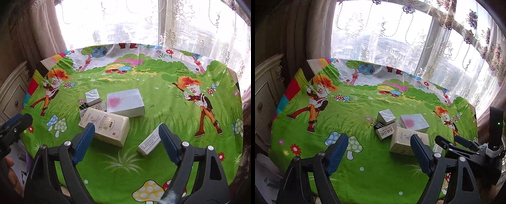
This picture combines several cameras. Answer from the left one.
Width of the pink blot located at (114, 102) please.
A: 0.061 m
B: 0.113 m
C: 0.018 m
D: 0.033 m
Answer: D
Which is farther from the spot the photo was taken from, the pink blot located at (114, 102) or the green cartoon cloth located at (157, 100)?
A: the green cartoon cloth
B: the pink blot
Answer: A
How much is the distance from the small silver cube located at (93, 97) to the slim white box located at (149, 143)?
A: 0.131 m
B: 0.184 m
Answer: B
